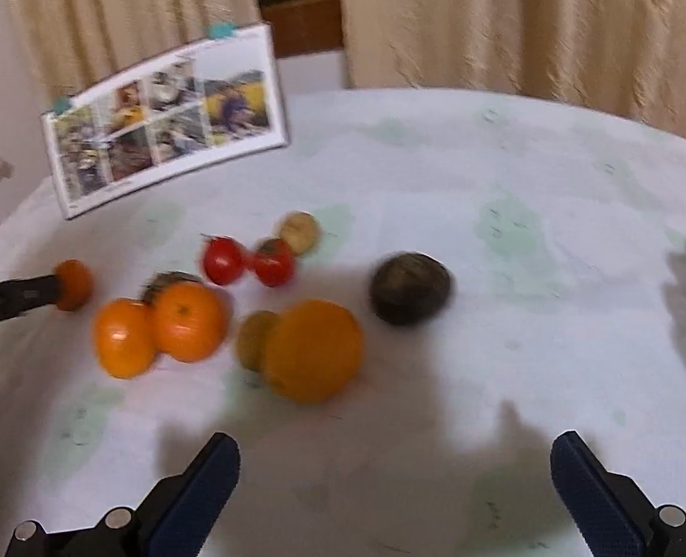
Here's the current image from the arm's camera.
In camera coordinates, the surface at (x=439, y=208) has a depth of 0.253 metres.
Relative to the camera, the surface at (x=522, y=279) is deeper than the surface at (x=376, y=496) by 0.070 metres.
From the lens, the surface at (x=398, y=260) is about 0.181 metres away.
The estimated distance from the surface at (x=356, y=513) to the surface at (x=376, y=496) is 0.010 metres.
The surface at (x=335, y=21) and the surface at (x=439, y=208) sit about 0.581 metres from each other.
Seen from the camera, the surface at (x=356, y=513) lies at a depth of 0.118 metres.
The surface at (x=337, y=159) and the surface at (x=398, y=260) are 0.185 metres apart.
